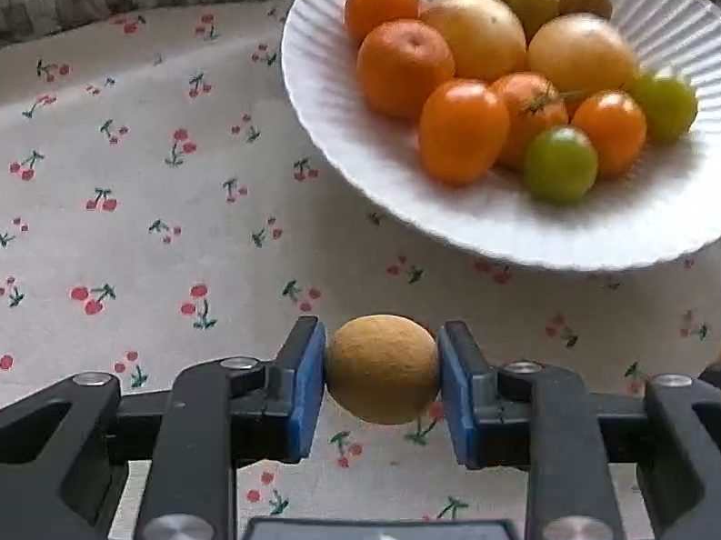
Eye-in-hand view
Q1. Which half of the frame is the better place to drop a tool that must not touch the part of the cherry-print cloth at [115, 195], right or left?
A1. right

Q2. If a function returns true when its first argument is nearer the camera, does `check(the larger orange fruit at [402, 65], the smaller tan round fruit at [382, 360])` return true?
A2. no

